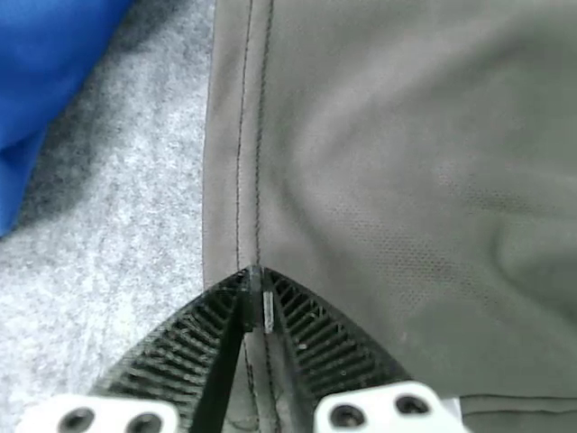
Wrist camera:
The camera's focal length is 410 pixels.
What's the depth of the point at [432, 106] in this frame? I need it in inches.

5.4 inches

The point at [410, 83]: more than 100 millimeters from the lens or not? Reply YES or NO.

YES

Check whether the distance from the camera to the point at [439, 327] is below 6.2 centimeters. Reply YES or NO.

NO

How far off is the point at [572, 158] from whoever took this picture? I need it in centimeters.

13.5 centimeters

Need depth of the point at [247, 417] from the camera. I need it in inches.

5.4 inches

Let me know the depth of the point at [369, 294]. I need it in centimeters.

13.7 centimeters

